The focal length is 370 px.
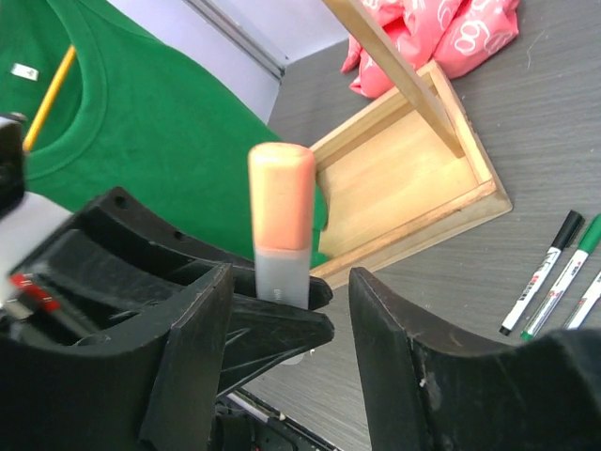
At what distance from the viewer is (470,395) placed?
0.05 metres

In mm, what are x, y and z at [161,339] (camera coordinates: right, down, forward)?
(-27, 22, 75)

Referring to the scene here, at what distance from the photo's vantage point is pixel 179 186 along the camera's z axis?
0.45 m

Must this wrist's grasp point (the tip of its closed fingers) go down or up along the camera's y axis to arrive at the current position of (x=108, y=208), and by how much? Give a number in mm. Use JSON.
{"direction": "up", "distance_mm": 28}

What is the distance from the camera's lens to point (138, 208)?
0.18m

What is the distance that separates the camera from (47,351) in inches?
1.64

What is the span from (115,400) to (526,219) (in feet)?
1.45

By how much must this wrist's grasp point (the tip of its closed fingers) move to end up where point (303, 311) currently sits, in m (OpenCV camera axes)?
(0.006, 0.019, 0.017)

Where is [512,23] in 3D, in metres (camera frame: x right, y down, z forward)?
(0.276, -0.263, 0.464)

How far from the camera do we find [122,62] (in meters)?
0.40

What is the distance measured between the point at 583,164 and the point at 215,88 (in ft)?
1.42

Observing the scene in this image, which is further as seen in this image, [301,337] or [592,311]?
[592,311]

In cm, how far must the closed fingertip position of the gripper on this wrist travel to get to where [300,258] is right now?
0.8

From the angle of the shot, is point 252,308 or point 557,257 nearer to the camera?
point 252,308

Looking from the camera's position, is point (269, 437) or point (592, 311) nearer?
point (592, 311)

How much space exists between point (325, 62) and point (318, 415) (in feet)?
2.22

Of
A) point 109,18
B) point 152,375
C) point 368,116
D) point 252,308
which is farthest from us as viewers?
point 368,116

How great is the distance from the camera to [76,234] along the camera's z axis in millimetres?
150

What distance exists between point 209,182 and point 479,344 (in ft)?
1.44

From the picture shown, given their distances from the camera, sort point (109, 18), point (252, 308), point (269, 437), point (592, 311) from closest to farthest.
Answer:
point (252, 308) → point (592, 311) → point (109, 18) → point (269, 437)

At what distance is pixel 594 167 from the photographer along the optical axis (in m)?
0.37

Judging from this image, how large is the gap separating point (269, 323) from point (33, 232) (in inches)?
4.33

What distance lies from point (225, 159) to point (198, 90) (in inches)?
3.59

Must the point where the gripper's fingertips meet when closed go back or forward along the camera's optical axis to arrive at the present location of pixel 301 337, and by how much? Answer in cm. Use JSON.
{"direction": "forward", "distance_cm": 1.9}

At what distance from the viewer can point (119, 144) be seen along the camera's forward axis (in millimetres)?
396

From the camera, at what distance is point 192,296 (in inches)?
4.20

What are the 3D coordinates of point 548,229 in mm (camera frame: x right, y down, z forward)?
(263, 0, 378)
